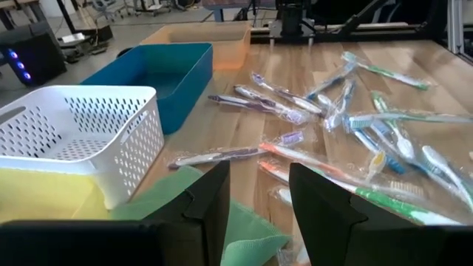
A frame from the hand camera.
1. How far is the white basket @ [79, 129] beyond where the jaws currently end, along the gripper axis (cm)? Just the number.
26.7
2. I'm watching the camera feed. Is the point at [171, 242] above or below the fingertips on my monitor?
below
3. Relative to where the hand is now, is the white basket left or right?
left
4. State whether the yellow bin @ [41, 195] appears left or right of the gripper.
left
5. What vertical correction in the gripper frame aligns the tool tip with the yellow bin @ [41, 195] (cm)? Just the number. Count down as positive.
9.0
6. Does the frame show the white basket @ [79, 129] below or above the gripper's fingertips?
above
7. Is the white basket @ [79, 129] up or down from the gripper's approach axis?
down
